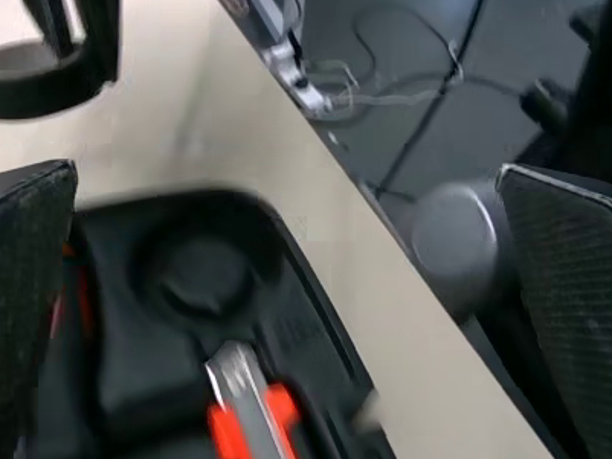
Relative to the camera, the spot at pixel (580, 354) sits at a depth of 8.0 cm.
Taking depth into account, the spot at pixel (17, 403) and the spot at pixel (301, 305) are 16.4 cm apart.
Comparing the spot at pixel (34, 199) with the spot at pixel (513, 412), the object at greater depth is the spot at pixel (513, 412).
Between the spot at pixel (17, 403) and the spot at pixel (301, 305), the one that comes first in depth is the spot at pixel (17, 403).
For the spot at pixel (232, 128) versus the spot at pixel (331, 417), the deeper object is the spot at pixel (232, 128).
